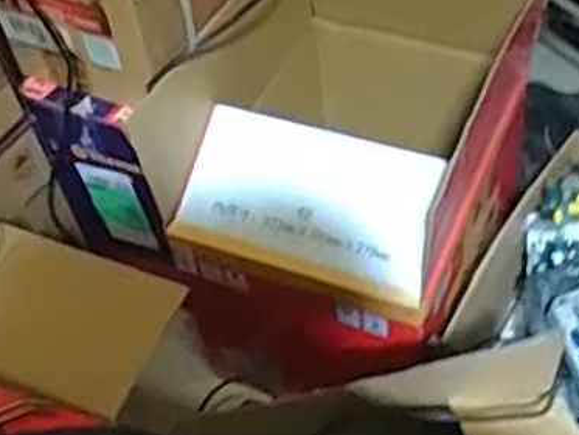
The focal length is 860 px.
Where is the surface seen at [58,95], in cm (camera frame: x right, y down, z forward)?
(-24.9, -13.0, 98.6)

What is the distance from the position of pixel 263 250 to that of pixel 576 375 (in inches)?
13.94

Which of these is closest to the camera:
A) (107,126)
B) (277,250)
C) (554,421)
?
(554,421)

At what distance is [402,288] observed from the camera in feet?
2.67

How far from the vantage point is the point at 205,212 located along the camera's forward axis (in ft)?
2.92

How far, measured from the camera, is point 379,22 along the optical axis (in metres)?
1.05

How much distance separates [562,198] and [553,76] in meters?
0.41

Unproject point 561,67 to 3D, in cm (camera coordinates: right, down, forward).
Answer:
(41.9, -23.1, 132.6)

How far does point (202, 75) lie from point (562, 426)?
53.3 cm

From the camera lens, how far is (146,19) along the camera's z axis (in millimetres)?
897

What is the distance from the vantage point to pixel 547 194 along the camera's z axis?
98.7 cm

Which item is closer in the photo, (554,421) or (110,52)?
(554,421)

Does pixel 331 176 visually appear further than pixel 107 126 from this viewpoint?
No

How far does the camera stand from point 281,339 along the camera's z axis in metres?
1.07

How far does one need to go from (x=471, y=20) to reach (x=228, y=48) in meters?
0.29

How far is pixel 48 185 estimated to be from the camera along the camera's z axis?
3.462 ft

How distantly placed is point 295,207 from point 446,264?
0.530 ft

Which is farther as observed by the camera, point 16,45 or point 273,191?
point 16,45

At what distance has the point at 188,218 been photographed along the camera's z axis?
35.11 inches

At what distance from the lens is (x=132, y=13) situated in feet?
2.87

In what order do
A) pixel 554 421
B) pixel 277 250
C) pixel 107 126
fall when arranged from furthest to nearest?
pixel 107 126 → pixel 277 250 → pixel 554 421

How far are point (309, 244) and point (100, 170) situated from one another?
30.7 cm

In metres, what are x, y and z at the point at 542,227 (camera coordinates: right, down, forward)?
(0.297, 0.011, 0.994)
